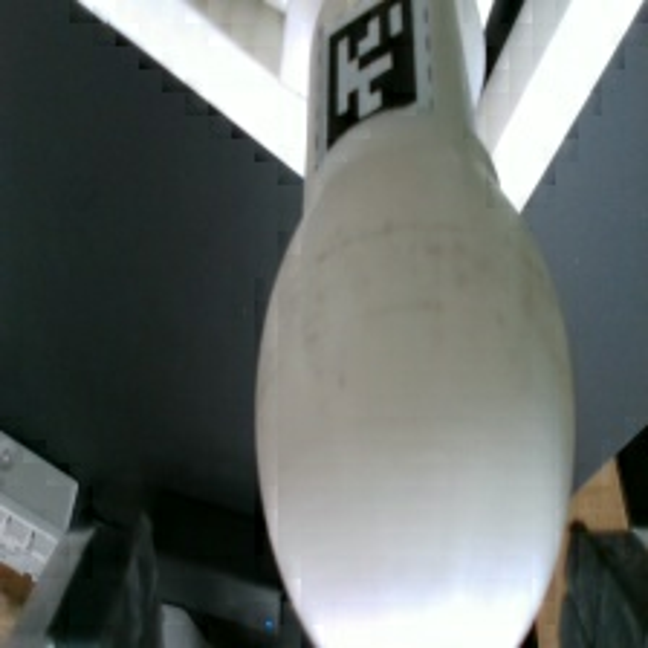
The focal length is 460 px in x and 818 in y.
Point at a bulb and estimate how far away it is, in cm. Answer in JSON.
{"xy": [406, 377], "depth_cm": 6.7}
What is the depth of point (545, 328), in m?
0.073
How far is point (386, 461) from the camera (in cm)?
6.5
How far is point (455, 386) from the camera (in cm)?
6.6
